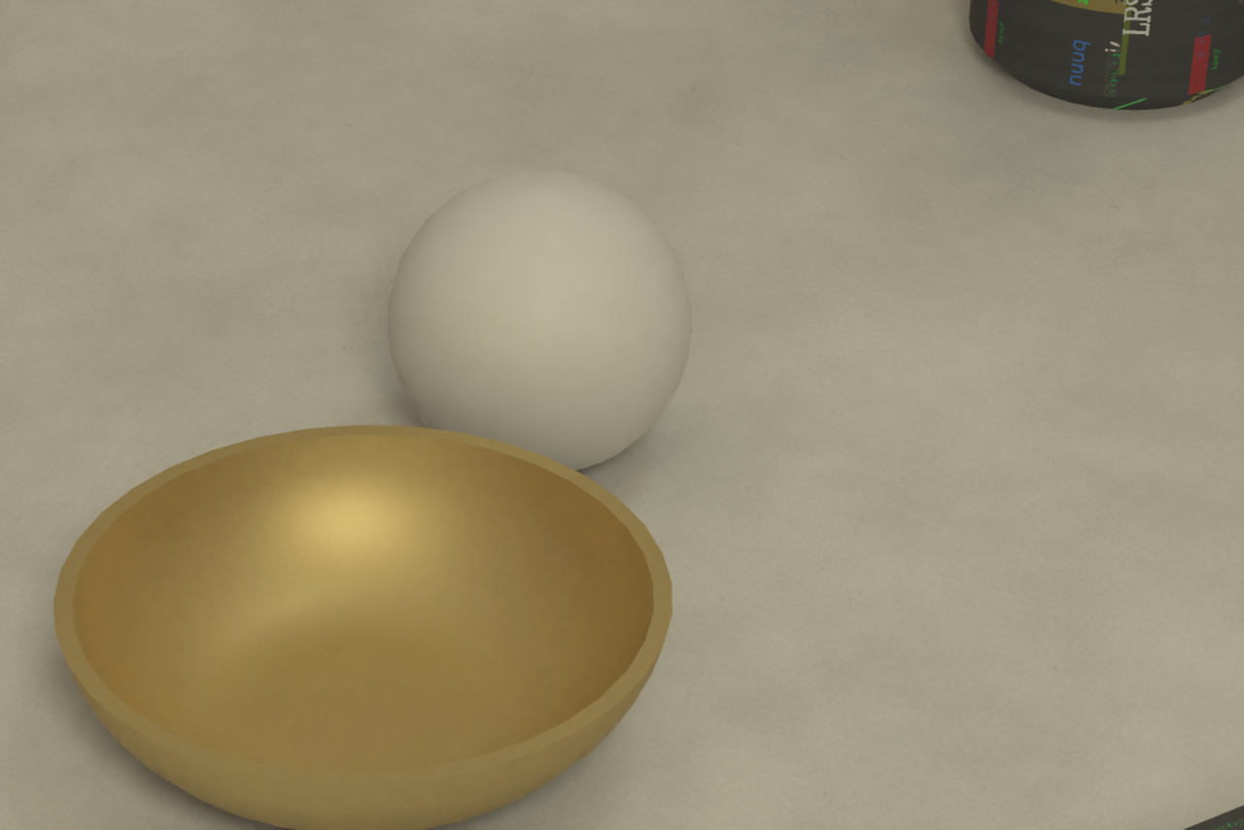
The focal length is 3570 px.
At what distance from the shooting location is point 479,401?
0.619m

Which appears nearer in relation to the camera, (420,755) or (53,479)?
(420,755)

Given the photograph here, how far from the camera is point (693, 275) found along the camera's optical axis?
27.91 inches

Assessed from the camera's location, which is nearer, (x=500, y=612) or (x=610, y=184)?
(x=500, y=612)

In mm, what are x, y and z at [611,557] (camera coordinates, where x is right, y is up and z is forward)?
(-2, -23, 588)

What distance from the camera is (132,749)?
0.543 metres

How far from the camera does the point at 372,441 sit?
1.989 ft

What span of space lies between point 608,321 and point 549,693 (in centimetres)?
7.0

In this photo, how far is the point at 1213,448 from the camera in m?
0.660

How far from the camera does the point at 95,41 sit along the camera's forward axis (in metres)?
0.789

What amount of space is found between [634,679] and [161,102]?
0.859 feet

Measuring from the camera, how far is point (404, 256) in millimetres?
634

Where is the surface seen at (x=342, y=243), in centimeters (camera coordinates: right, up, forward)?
(-5.6, 3.4, 71.6)

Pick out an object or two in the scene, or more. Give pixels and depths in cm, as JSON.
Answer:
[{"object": "bowl", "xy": [363, 624], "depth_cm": 60.1}]

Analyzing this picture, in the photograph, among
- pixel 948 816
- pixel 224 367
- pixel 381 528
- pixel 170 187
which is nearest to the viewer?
pixel 948 816

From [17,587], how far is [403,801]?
0.373 feet

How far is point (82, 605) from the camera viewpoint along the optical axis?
0.568 m

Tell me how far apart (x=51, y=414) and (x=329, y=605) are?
8.7cm
